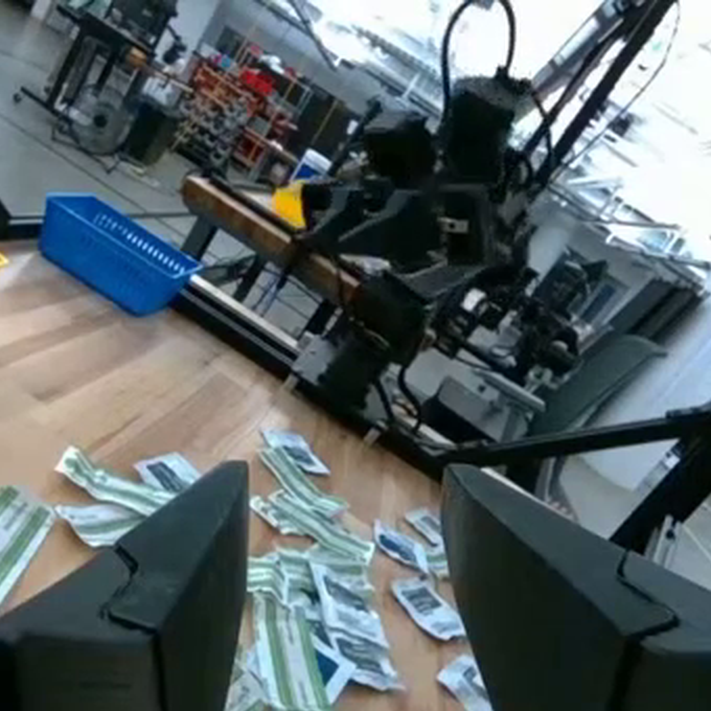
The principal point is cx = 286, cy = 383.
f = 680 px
<question>The white packet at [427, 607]'s position minus the fingertip position, in camera axes x right, y down, z forward, units of centimeters: what is it?</question>
<answer>(9.5, 14.5, 38.6)</answer>
